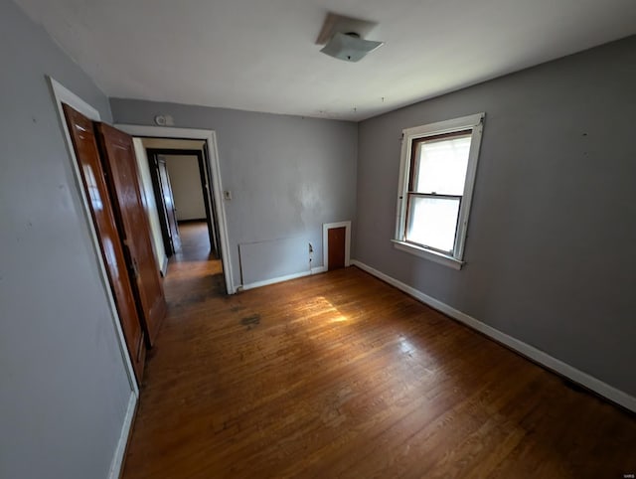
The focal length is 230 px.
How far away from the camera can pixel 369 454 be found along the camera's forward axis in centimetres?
134

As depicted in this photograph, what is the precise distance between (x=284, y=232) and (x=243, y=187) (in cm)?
85

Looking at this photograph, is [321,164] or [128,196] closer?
[128,196]

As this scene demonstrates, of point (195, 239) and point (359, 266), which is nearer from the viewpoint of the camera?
point (359, 266)

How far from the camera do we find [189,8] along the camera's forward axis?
1.11m

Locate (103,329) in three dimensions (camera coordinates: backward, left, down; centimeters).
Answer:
(-139, 129, 54)

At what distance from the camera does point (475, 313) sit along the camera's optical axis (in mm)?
2377

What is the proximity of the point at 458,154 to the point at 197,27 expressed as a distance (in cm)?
241

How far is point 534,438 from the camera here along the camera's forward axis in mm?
1414

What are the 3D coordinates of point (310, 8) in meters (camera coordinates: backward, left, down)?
(-1.14, 0.04, -1.13)

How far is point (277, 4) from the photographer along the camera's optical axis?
1.10m

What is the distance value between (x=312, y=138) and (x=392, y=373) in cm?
299

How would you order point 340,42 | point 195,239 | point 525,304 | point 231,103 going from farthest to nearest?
point 195,239
point 231,103
point 525,304
point 340,42

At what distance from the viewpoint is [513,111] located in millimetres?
1902

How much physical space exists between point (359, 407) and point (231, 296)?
2.17 meters

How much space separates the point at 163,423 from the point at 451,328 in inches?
102

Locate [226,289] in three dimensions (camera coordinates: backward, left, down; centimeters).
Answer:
(-328, 130, 71)

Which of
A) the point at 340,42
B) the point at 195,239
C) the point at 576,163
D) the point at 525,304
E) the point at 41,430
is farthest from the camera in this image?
the point at 195,239

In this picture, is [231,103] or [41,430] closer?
[41,430]

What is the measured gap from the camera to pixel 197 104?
2.59m

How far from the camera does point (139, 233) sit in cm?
229

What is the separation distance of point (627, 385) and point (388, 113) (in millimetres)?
3240

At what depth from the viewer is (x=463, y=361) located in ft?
6.57
